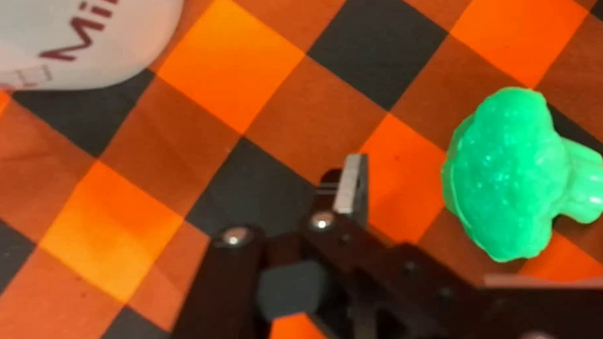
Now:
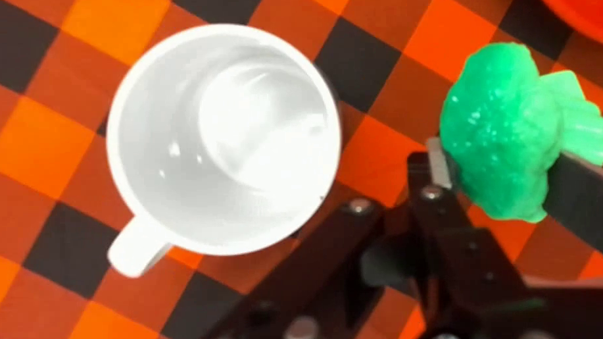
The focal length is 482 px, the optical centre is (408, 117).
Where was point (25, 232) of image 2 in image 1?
out of view
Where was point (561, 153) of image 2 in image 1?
moved
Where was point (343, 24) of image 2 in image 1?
out of view
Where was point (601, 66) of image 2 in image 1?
out of view
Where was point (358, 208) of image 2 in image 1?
on the gripper
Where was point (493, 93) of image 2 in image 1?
moved
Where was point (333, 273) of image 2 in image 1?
on the gripper
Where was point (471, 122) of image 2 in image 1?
moved
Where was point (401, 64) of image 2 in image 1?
out of view
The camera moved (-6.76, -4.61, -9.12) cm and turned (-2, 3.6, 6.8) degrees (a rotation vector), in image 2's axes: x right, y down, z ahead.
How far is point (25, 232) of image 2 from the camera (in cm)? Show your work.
In image 1: out of view, so can't triangulate
Estimated depth ≈ 26.9 cm
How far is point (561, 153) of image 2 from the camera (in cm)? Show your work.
In image 1: it moved, so can't triangulate
Estimated depth ≈ 15.8 cm
